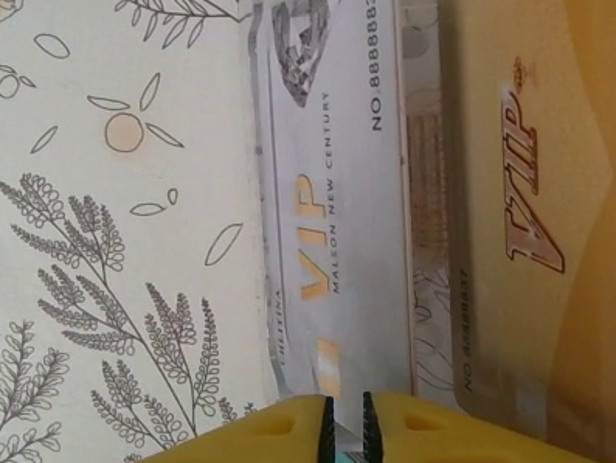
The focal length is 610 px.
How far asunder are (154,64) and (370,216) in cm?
7.0

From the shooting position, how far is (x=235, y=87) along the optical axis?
0.468 feet

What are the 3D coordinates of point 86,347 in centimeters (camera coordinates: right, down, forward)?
(-5.3, 2.8, 15.1)

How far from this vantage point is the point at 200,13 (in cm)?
14.0

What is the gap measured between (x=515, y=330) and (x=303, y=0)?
7.3cm

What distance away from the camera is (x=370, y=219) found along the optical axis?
0.10m

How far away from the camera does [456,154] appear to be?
0.11m

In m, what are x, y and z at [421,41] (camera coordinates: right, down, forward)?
(0.026, -0.043, 0.134)

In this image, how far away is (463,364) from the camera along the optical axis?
11.7 cm

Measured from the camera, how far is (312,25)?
0.375ft

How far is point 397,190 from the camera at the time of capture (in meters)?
0.10

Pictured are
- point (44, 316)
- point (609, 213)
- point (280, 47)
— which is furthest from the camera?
point (44, 316)

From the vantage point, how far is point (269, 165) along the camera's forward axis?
0.459ft

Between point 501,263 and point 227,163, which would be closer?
point 501,263

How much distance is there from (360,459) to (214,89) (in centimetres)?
8.7

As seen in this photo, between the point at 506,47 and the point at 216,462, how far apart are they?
73 millimetres

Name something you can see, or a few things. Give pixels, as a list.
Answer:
- clear tray (419,20)

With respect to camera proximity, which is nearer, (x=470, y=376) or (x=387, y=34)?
(x=387, y=34)
